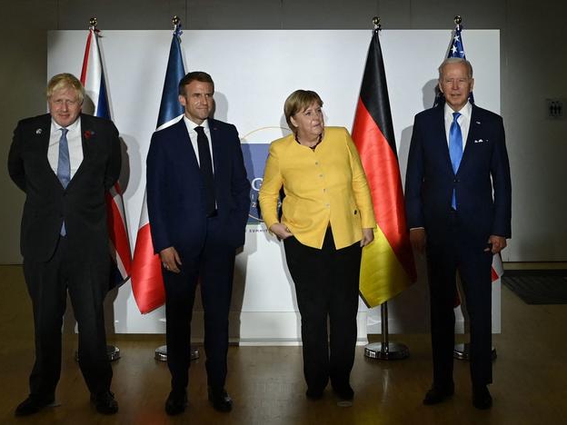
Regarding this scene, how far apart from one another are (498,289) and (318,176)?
1.89 m

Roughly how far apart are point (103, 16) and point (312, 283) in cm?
575

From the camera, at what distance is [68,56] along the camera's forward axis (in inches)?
206

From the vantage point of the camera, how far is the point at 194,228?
12.8 feet

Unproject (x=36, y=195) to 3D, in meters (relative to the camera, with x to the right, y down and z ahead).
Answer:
(-1.11, -0.08, 3.87)

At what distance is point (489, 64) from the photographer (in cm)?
518

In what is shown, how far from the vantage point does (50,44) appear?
524 cm

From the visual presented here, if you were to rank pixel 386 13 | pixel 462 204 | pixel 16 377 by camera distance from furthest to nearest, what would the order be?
pixel 386 13 → pixel 16 377 → pixel 462 204

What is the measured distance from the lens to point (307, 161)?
400 cm

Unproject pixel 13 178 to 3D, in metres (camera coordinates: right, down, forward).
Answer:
(-1.29, -0.16, 4.08)

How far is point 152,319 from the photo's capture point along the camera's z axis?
5.40 meters

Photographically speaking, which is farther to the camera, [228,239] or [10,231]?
[10,231]

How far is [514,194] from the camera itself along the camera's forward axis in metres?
9.24

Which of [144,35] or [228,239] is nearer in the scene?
[228,239]

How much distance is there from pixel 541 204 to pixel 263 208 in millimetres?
5919

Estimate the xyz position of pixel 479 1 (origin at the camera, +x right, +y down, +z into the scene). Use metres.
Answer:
(2.08, -2.24, 9.10)

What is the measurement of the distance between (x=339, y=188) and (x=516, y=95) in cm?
582

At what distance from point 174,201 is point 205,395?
3.36ft

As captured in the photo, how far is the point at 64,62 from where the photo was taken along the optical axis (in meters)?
5.24

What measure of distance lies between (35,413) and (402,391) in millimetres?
1782

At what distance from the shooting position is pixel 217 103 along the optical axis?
17.1 feet

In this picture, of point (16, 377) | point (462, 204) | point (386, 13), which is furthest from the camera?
point (386, 13)

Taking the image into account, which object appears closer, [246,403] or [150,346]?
[246,403]
